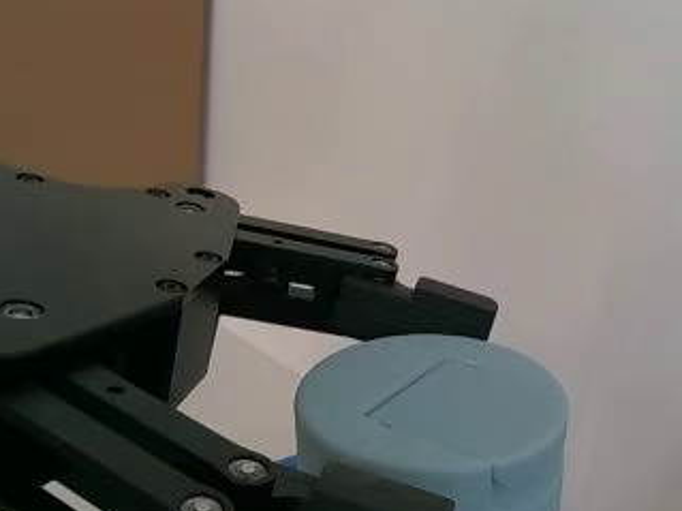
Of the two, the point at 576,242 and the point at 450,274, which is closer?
the point at 576,242

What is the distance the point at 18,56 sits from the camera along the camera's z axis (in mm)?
754

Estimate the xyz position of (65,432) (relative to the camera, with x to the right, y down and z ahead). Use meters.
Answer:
(-0.035, 0.023, 0.109)

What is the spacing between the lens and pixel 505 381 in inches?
5.46

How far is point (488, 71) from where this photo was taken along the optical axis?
0.605 metres

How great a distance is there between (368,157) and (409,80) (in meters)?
0.077

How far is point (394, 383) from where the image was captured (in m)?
0.137

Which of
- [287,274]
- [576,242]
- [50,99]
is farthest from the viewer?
[50,99]

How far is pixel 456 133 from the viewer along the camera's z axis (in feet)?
2.084

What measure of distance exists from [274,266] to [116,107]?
2.249 feet

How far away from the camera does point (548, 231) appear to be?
1.908 feet

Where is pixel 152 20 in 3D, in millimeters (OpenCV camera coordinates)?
(-172, -215, 816)

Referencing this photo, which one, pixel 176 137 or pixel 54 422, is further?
pixel 176 137

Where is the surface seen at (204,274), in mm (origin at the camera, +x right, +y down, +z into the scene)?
(-24, 4, 149)

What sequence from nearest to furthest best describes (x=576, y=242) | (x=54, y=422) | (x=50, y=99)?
(x=54, y=422) → (x=576, y=242) → (x=50, y=99)

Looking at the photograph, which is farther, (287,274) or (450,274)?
(450,274)

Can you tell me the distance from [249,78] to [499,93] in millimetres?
303

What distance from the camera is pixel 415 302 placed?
0.179m

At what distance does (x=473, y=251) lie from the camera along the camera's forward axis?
63.6cm

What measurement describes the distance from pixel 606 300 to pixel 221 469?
1.598 feet

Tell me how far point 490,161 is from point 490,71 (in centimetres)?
6.2

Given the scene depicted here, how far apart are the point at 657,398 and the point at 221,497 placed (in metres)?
0.485

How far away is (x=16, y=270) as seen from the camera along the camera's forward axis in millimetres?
133
